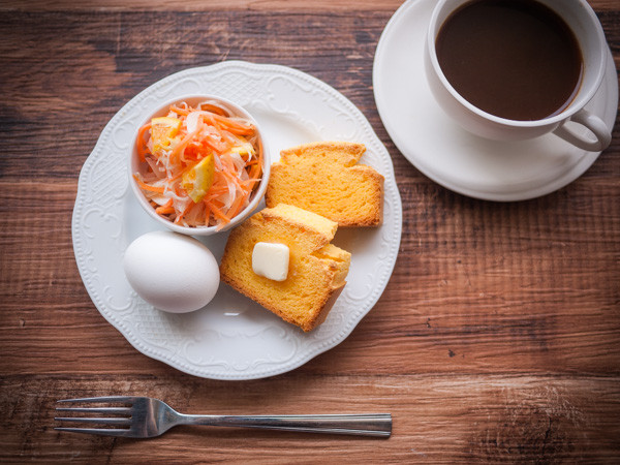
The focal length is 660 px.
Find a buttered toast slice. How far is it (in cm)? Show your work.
Position in the image: (303, 266)
Edges: (237, 227), (336, 298)
Span in pixels = √((336 − 237)² + (298 − 227)²) = 122 px
True span ≈ 6.8 cm
Distance from the camera = focal length × true span / span in pixels = 660 × 6.8 / 122 = 36.8 cm
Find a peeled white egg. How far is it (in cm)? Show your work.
Position in the image: (172, 271)
Edges: (125, 251), (216, 290)
Span in pixels = √((216 − 125)² + (290 − 251)²) = 99 px
True span ≈ 5.3 cm
Distance from the camera = focal length × true span / span in pixels = 660 × 5.3 / 99 = 35.3 cm
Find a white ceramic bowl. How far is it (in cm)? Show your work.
Position in the image: (255, 195)
Edges: (157, 221), (247, 112)
Span in pixels = √((247 − 157)² + (221 − 112)²) = 141 px
True span ≈ 7.7 cm
Distance from the camera = focal length × true span / span in pixels = 660 × 7.7 / 141 = 36.0 cm
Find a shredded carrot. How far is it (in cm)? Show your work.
Position in the image: (186, 159)
Edges: (144, 192), (257, 136)
Span in pixels = √((257 − 144)² + (192 − 136)²) = 126 px
True span ≈ 6.8 cm
Distance from the camera = focal length × true span / span in pixels = 660 × 6.8 / 126 = 35.6 cm
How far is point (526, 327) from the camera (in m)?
0.406
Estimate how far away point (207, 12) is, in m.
0.415
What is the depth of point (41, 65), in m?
0.415
